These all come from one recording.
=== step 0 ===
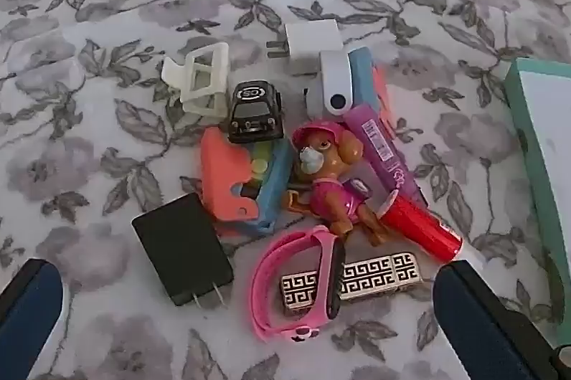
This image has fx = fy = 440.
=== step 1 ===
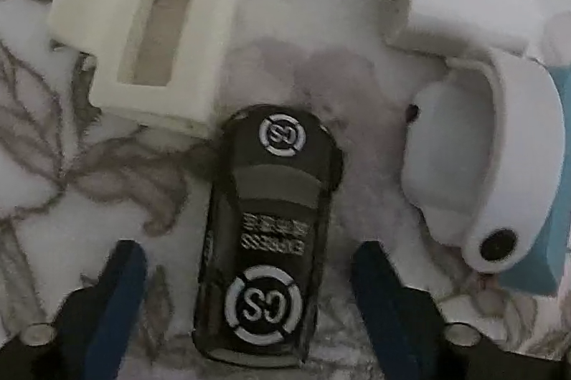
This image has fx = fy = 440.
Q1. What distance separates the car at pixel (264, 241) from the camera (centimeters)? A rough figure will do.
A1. 10

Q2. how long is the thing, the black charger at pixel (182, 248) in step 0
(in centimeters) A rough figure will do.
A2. 6

